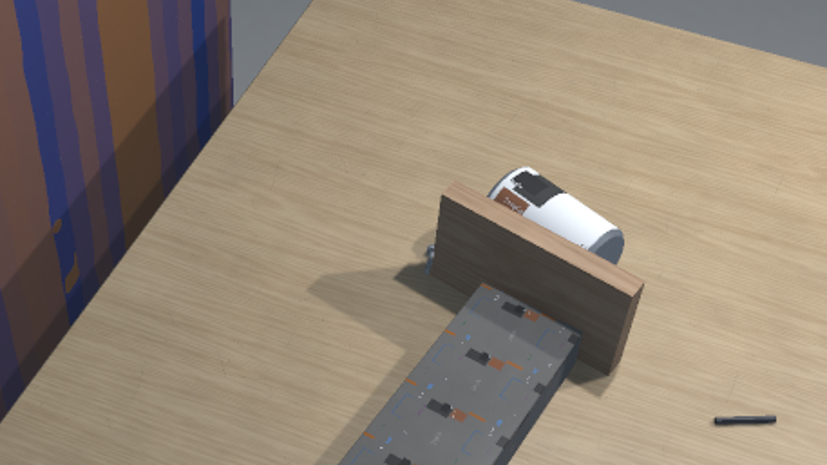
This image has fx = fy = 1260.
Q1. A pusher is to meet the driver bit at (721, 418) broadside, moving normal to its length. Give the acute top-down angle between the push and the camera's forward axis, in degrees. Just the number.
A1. 5

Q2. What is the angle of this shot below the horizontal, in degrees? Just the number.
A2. 45

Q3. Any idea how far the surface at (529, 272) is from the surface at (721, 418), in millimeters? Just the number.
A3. 192

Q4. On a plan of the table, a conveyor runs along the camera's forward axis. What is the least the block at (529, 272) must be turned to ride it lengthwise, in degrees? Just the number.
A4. 59

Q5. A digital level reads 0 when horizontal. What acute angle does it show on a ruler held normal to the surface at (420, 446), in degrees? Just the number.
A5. 90

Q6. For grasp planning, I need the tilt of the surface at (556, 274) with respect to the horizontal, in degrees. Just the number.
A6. 90

